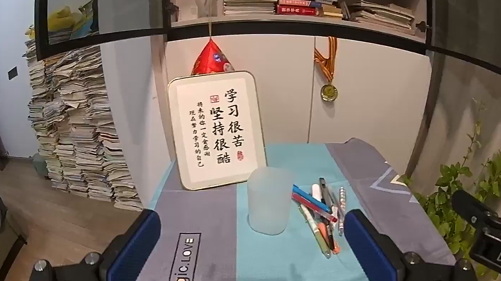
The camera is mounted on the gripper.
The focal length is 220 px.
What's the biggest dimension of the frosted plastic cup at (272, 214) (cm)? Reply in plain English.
Lengthwise, the frosted plastic cup at (272, 214) comes in at around 11 cm.
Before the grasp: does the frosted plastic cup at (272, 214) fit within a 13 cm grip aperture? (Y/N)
Y.
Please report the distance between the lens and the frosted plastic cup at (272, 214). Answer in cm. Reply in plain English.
The frosted plastic cup at (272, 214) sits 33 cm from the camera.
